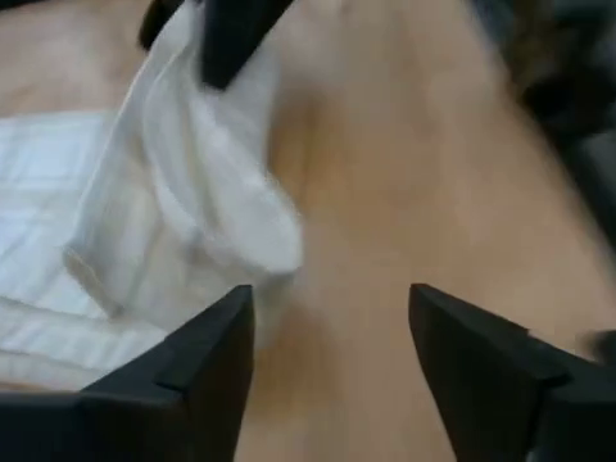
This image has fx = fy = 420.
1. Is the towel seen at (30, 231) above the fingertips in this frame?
yes
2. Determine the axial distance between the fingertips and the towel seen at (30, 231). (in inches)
4.7
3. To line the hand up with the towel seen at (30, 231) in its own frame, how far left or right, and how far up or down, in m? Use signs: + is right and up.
[-0.156, -0.021]
